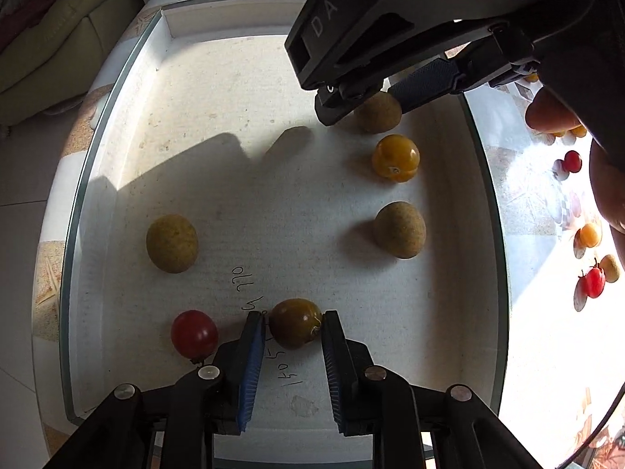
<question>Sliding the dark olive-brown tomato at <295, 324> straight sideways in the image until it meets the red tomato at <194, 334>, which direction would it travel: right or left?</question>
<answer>Left.</answer>
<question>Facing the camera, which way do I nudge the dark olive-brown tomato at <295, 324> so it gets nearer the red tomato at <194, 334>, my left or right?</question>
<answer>Right.</answer>
